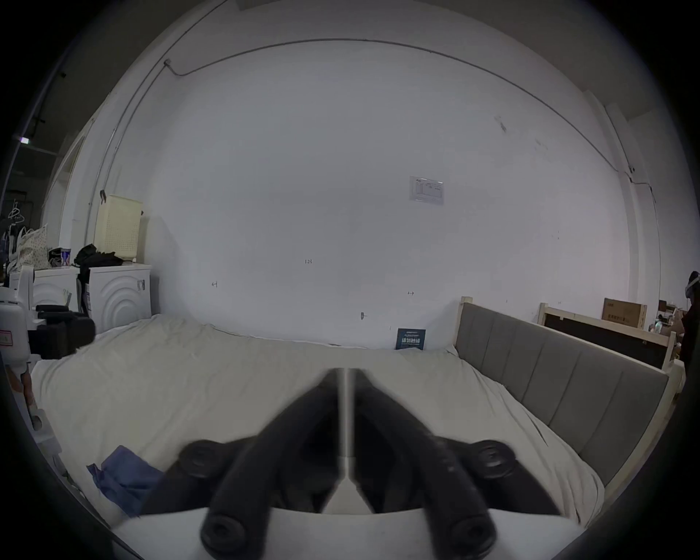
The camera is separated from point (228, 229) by 115.5 centimetres.
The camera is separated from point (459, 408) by 53.8 centimetres.
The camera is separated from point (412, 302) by 117.7 centimetres.
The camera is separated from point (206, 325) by 106.4 centimetres.
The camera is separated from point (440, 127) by 110.3 centimetres.
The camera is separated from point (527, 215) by 112.4 centimetres.
